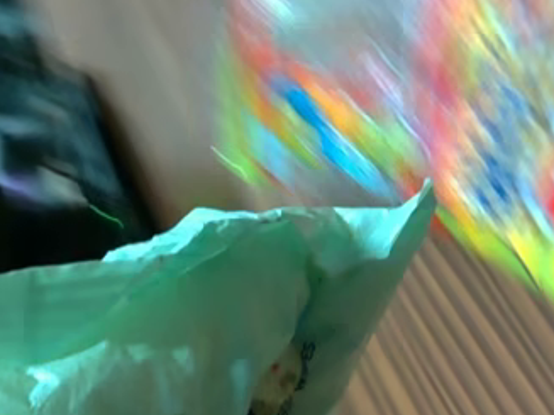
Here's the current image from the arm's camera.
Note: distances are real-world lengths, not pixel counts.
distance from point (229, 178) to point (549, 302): 188 mm
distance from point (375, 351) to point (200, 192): 160 mm
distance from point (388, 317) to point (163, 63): 241 mm
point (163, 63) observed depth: 390 mm
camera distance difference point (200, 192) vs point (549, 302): 166 mm
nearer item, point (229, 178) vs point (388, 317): Point (388, 317)
